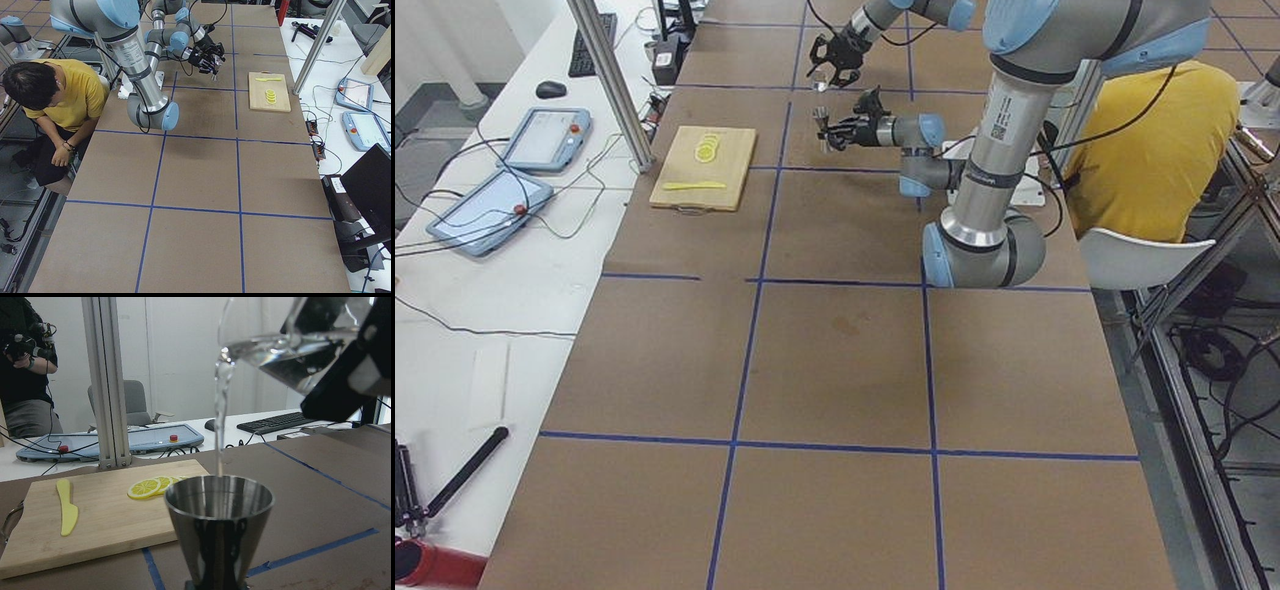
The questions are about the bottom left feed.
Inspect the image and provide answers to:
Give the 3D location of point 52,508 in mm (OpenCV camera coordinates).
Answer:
(-225, 100, 446)

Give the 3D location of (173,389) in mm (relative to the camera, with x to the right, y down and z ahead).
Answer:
(-211, -525, 2649)

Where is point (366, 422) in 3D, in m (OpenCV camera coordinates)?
(0.612, -0.082, 1.019)

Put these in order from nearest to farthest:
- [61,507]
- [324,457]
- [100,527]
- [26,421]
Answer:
[100,527]
[61,507]
[324,457]
[26,421]

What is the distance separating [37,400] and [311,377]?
5.071 feet

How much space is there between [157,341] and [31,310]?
1519 millimetres

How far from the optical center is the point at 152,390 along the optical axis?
2.576 meters

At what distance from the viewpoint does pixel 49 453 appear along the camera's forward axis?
0.927m

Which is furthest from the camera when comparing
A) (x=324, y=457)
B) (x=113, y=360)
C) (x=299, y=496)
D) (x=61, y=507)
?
(x=324, y=457)

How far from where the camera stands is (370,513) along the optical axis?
45.8 cm

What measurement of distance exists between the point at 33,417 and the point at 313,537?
131.2 cm

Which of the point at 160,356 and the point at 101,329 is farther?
the point at 160,356

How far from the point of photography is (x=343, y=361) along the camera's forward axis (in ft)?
0.343

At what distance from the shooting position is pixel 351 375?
0.106 meters

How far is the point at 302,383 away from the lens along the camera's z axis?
12.2 cm

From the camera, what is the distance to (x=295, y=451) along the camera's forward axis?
73.1 centimetres

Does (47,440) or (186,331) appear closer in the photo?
(47,440)

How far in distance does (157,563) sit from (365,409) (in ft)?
3.186

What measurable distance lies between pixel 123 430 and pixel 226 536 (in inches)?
19.65

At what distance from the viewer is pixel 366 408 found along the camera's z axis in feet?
3.321

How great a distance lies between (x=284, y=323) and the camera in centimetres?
11.5

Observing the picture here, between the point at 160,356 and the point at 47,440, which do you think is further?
the point at 160,356

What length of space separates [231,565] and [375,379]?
0.358 ft
